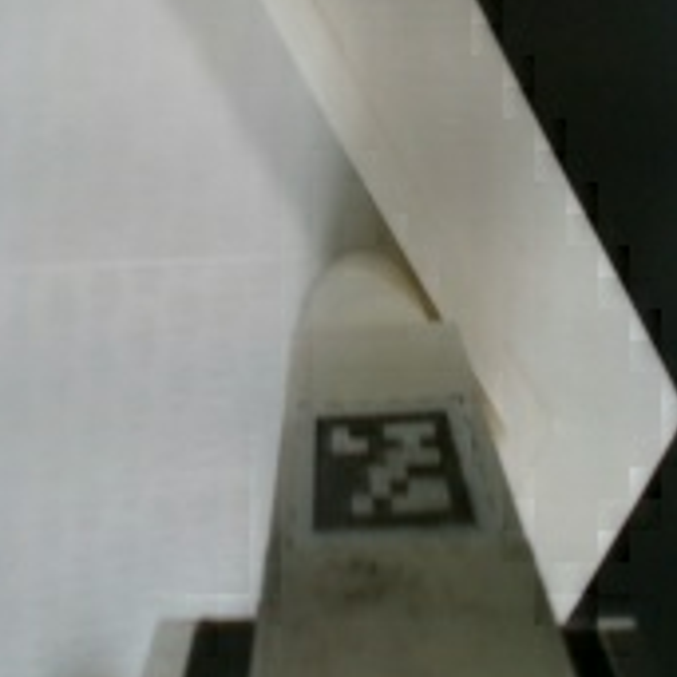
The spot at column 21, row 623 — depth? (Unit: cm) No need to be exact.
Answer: 15 centimetres
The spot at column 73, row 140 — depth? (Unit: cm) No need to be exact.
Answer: 14 centimetres
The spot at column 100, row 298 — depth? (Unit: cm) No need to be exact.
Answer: 14 centimetres
